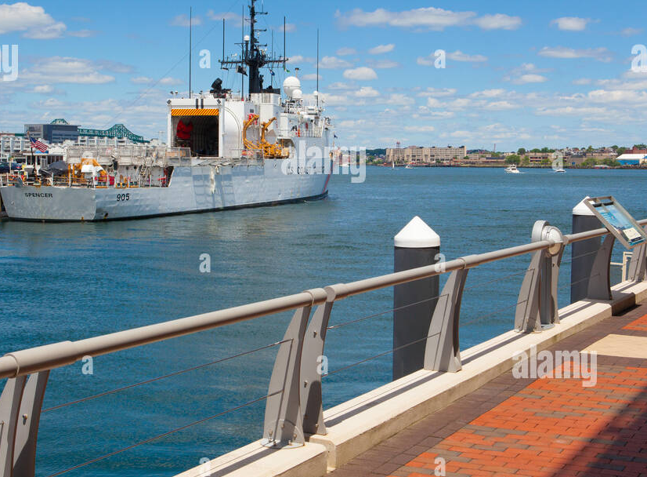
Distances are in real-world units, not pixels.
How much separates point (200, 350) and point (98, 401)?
3.34 meters

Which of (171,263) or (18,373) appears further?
(171,263)

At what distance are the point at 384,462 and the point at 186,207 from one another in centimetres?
5388

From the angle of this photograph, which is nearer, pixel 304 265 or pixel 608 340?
pixel 608 340

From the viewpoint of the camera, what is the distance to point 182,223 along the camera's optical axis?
51.8m

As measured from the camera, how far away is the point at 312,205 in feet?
244

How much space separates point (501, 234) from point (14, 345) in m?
30.1

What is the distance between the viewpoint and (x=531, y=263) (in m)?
8.96

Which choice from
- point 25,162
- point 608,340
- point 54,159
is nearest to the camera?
point 608,340

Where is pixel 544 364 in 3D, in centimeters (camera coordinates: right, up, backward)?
(213, -121, -816)

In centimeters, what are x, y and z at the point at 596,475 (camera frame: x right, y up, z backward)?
(167, -144, -521)

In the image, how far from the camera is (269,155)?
224 feet

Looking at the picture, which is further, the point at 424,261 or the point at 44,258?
the point at 44,258

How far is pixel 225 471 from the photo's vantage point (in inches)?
191

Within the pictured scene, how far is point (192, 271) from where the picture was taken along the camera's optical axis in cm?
2987

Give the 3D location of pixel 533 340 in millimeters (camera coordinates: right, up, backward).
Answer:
(2153, -1047, -8693)

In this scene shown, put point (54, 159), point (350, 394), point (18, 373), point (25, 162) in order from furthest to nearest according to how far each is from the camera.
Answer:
point (54, 159) → point (25, 162) → point (350, 394) → point (18, 373)

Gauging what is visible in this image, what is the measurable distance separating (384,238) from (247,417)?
31.0 m

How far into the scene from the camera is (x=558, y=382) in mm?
7503

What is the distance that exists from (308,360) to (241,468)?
0.76 m

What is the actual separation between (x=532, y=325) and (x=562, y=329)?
435mm

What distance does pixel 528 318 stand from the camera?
29.7 ft

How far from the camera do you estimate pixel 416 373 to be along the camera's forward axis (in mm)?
7258
